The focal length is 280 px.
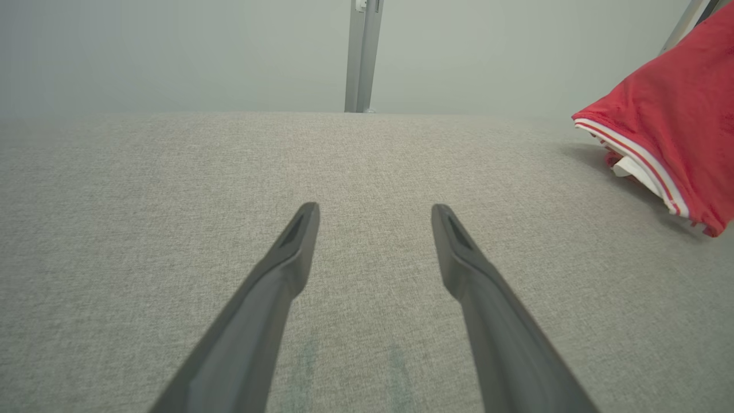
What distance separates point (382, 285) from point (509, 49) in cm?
83.5

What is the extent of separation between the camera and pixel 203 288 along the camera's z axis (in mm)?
164

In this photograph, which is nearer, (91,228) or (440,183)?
(91,228)

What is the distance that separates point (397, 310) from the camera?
6.71 inches

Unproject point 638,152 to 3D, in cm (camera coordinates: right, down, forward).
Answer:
(31.2, -5.3, 30.8)

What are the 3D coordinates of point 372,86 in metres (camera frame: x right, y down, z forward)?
(0.016, -0.291, 0.727)

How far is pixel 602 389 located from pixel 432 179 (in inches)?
7.63

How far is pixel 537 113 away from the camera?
0.923 m

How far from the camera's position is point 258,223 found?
8.11 inches

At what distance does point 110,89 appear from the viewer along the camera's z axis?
1.834ft

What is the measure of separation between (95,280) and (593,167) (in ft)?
1.667

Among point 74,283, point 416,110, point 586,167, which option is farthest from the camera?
point 416,110

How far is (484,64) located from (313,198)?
74.6 cm

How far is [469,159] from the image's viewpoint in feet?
1.057

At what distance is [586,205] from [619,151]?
11.1cm

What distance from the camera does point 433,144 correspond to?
0.344 m

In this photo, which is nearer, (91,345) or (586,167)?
(91,345)

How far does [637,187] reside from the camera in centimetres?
33.4

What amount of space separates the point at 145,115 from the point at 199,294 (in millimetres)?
293

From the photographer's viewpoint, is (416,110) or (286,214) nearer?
(286,214)

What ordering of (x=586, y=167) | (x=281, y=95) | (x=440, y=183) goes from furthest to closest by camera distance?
(x=281, y=95)
(x=586, y=167)
(x=440, y=183)

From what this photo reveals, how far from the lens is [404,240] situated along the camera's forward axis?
0.695ft

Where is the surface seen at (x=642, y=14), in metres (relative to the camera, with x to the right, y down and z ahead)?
(0.835, -0.559, 0.787)
